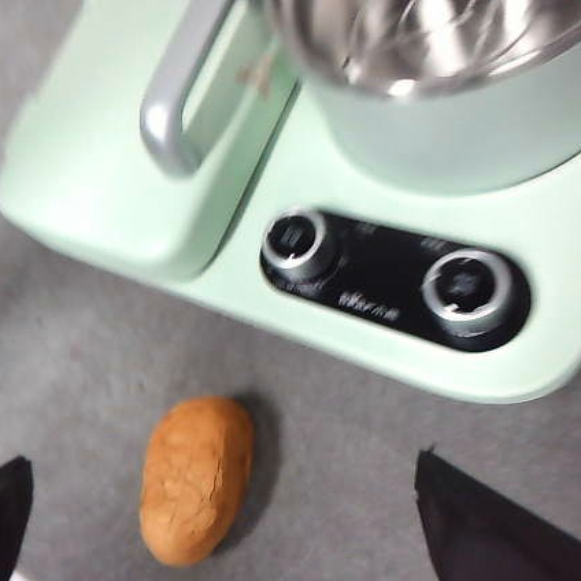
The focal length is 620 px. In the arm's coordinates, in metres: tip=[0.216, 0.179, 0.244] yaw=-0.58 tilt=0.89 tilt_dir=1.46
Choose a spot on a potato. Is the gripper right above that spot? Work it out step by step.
Potato: at (196, 480)
Going straight down, the gripper lands at: (441, 545)
Offset right in the image ≈ -0.109 m
Offset up in the image ≈ 0.030 m
Image right, in the arm's axes = (cos(yaw), sin(yaw)) = (cos(-0.58), sin(-0.58)) = (0.836, -0.548)
Image up, in the arm's axes = (-sin(yaw), cos(yaw)) = (0.548, 0.836)
Move = offset right × image right + offset up × image up = -0.109 × (0.836, -0.548) + 0.030 × (0.548, 0.836) = (-0.075, 0.085) m
Goal = tip + move = (0.216, 0.179) + (-0.075, 0.085) = (0.141, 0.264) m
Length of the move = √((-0.075)² + 0.085²) = 0.113 m
Lined up (within 0.02 m)? 0.113 ≥ 0.02, so no
